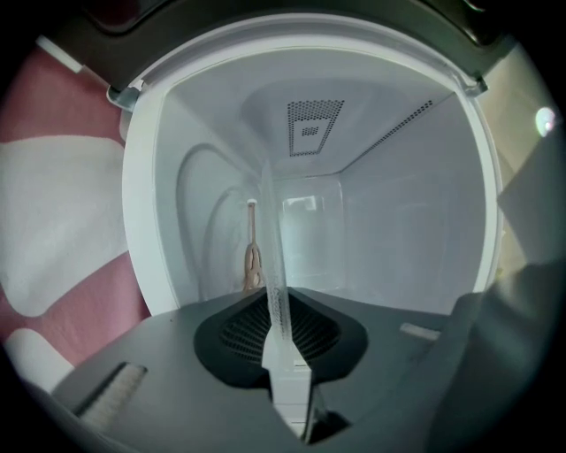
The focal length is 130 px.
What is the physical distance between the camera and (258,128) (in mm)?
110

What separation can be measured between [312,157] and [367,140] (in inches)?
3.96

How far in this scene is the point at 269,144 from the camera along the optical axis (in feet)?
0.507

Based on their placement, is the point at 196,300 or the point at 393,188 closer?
the point at 196,300

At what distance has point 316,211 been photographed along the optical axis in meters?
0.301

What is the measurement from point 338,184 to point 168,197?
0.299 m

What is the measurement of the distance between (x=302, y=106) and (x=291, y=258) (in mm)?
293

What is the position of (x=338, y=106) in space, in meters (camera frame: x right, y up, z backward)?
(0.055, 0.114, -0.097)

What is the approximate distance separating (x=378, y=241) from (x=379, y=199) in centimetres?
6.3

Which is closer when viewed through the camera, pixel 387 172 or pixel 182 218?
pixel 182 218

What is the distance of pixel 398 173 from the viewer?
4.35 inches

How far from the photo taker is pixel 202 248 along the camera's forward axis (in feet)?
0.239

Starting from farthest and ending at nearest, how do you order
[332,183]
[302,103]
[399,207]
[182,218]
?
1. [332,183]
2. [399,207]
3. [302,103]
4. [182,218]

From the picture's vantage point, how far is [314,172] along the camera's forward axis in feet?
0.869

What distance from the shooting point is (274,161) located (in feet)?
0.709

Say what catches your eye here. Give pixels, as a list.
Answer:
- clear glass plate [268,248]

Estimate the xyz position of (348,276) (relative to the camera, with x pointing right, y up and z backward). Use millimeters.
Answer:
(163, -125, -292)

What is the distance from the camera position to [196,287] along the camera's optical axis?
0.233ft
